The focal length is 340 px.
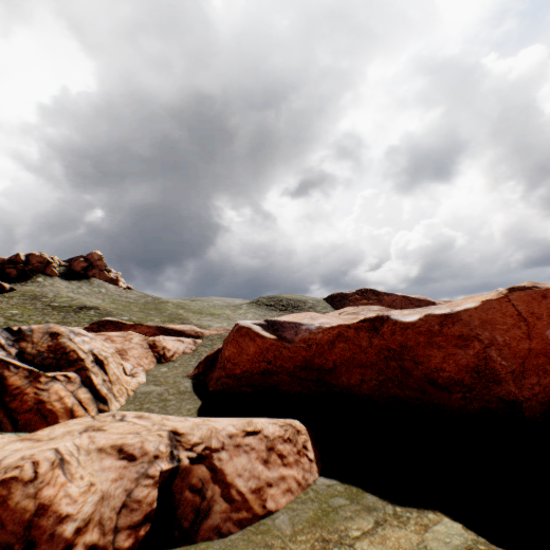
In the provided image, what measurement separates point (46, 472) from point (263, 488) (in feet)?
26.8

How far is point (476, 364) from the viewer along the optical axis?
2072 cm

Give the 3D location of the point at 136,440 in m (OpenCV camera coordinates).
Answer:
(-5.17, 6.30, 13.31)

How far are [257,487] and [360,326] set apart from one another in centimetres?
1225

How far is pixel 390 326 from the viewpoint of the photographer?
22635mm

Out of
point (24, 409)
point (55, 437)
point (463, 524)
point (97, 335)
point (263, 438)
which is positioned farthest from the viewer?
point (97, 335)

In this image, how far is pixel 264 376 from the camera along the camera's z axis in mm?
26586

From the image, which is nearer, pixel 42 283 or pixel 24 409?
pixel 24 409

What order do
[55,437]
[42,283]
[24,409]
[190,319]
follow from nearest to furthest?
[55,437] → [24,409] → [190,319] → [42,283]

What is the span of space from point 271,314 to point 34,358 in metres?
43.6

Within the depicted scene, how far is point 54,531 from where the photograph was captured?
32.5 feet

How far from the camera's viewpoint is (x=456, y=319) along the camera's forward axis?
20641 millimetres

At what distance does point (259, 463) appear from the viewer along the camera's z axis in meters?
15.5

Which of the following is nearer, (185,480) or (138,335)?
(185,480)

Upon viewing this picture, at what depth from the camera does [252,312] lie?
64.6 metres

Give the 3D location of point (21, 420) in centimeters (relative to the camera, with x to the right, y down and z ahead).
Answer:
(-1315, 764, 1870)

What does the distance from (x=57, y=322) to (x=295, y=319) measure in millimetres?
37681

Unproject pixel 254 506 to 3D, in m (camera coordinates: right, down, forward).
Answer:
(-0.78, 9.41, 14.03)

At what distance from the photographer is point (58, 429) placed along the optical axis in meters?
15.2

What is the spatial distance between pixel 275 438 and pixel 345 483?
382 centimetres

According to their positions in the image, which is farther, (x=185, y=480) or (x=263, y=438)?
(x=263, y=438)

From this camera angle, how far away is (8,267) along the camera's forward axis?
215ft

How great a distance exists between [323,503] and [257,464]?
3218 mm
